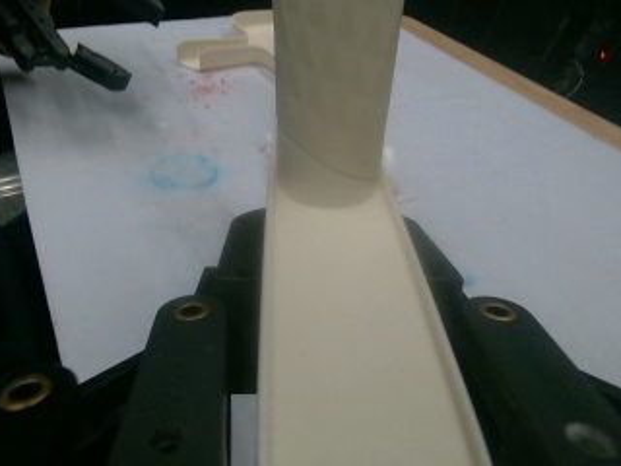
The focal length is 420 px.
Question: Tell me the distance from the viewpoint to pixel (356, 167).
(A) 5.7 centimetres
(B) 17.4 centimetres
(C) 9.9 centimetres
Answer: C

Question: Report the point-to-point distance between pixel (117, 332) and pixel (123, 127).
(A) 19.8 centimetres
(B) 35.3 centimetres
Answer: A

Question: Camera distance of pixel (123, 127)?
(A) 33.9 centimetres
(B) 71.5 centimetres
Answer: A

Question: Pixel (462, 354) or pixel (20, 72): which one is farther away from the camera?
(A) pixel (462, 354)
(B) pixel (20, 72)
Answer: B

